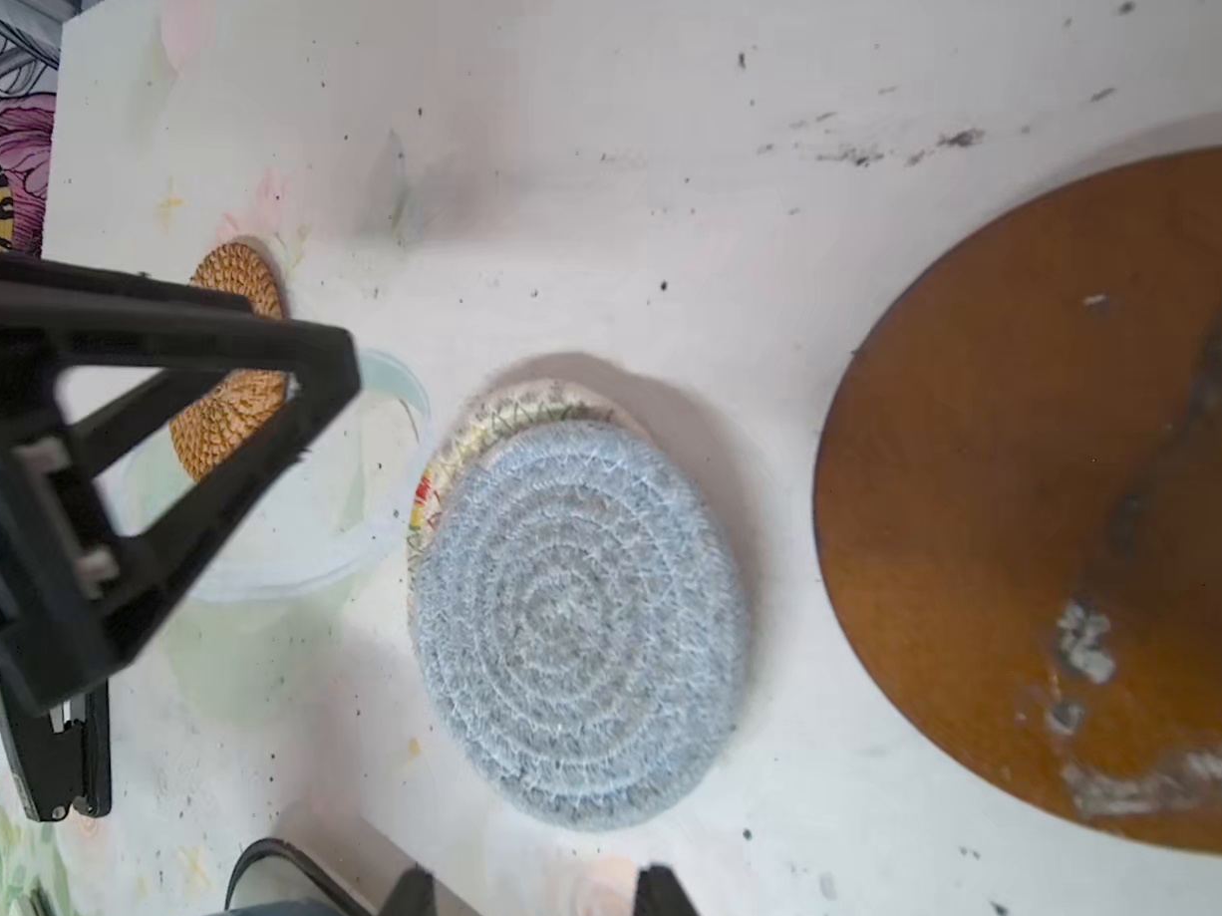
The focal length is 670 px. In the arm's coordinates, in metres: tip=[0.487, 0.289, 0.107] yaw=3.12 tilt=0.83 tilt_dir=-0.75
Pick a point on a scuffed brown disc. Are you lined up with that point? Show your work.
Scuffed brown disc: at (1165, 426)
Going straight down, the gripper lands at: (758, 751)
Offset right in the picture ≈ 0.076 m
Offset up in the picture ≈ 0.066 m
Picture right, in the arm's axes = (cos(yaw), sin(yaw)) = (cos(3.12), sin(3.12)) = (-1.000, 0.022)
Picture up, in the arm's axes = (-sin(yaw), cos(yaw)) = (-0.022, -1.000)
Move = offset right × picture right + offset up × picture up = 0.076 × (-1.000, 0.022) + 0.066 × (-0.022, -1.000) = (-0.077, -0.064) m
Goal = tip + move = (0.487, 0.289) + (-0.077, -0.064) = (0.410, 0.225) m
Length of the move = √((-0.077)² + (-0.064)²) = 0.100 m
Lined up (within 0.02 m)? 0.100 ≥ 0.02, so no
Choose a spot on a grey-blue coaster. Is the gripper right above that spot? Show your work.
Grey-blue coaster: at (581, 617)
Going straight down, the gripper lands at: (758, 751)
Offset right in the picture ≈ -0.043 m
Offset up in the picture ≈ 0.029 m
Picture right, in the arm's axes = (cos(yaw), sin(yaw)) = (cos(3.12), sin(3.12)) = (-1.000, 0.022)
Picture up, in the arm's axes = (-sin(yaw), cos(yaw)) = (-0.022, -1.000)
Move = offset right × picture right + offset up × picture up = -0.043 × (-1.000, 0.022) + 0.029 × (-0.022, -1.000) = (0.042, -0.030) m
Goal = tip + move = (0.487, 0.289) + (0.042, -0.030) = (0.529, 0.259) m
Length of the move = √(0.042² + (-0.030)²) = 0.052 m
Lined up (within 0.02 m)? 0.052 ≥ 0.02, so no
